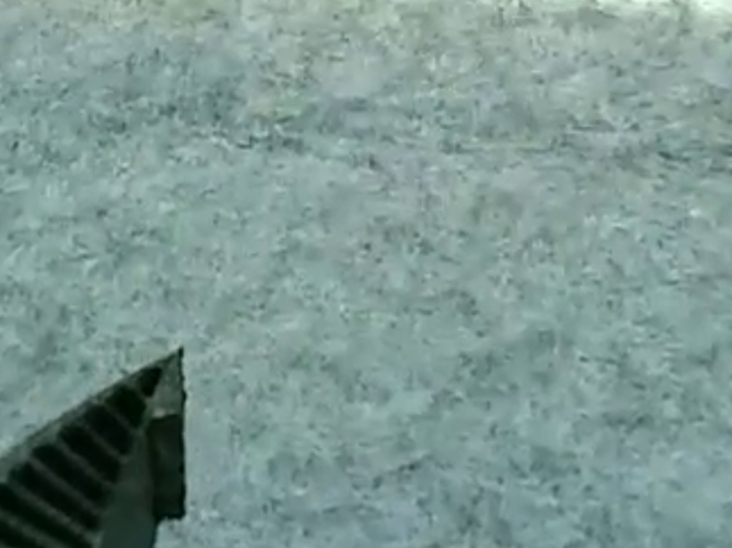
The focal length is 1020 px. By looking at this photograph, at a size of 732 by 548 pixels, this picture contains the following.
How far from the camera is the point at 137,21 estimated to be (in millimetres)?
205

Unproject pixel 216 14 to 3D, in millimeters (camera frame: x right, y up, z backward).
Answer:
(-30, 53, -206)

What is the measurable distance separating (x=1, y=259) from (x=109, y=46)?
5.0 cm

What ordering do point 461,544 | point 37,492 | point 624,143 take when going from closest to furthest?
point 37,492 → point 461,544 → point 624,143

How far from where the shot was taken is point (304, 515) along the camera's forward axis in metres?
0.170

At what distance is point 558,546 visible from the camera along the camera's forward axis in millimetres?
170

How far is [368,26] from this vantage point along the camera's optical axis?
0.206 metres

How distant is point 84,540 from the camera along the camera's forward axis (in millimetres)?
94

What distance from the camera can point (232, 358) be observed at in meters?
0.179

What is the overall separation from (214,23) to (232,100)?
0.74 inches

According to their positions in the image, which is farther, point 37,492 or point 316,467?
point 316,467

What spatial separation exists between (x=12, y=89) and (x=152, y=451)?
114 mm

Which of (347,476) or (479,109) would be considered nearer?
(347,476)

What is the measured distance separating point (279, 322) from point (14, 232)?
2.11 inches

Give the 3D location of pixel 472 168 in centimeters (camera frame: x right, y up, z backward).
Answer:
(2.0, 2.0, -19.4)

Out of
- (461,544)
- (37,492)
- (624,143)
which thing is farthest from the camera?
(624,143)

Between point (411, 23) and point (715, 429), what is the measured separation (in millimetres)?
93

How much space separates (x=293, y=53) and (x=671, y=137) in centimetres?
7.3

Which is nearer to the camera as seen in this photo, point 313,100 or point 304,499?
point 304,499

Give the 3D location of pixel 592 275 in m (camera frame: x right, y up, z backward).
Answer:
(0.039, 0.000, -0.187)

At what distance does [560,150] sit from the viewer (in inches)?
7.71

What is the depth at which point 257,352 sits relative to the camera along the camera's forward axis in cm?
18.0

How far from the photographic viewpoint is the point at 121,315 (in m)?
0.181
